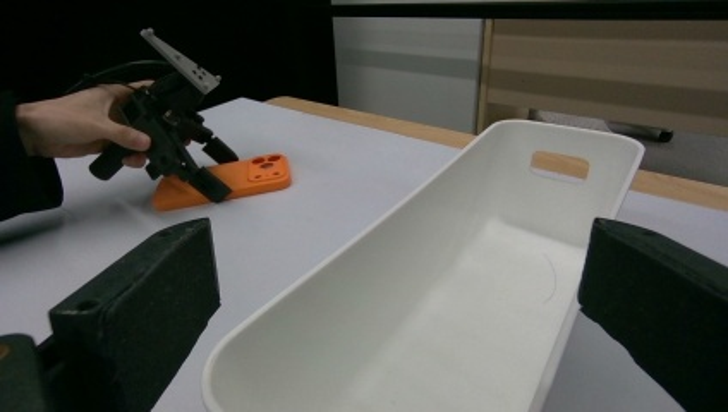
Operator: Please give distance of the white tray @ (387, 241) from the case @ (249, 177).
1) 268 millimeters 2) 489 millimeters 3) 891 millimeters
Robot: 1)
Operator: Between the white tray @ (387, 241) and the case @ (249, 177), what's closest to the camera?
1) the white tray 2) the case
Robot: 1)
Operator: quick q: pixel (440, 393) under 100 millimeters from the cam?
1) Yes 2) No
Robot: 2)
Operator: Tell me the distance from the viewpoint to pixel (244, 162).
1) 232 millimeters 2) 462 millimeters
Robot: 2)
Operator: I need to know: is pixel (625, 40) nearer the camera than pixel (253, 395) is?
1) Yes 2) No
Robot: 2)
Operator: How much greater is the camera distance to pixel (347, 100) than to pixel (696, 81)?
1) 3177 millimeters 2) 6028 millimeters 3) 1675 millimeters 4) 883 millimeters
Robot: 4)
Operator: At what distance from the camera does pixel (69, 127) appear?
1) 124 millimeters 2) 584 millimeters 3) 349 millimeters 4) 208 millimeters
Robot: 3)
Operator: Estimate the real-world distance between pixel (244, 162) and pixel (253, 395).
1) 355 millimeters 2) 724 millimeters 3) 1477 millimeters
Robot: 1)
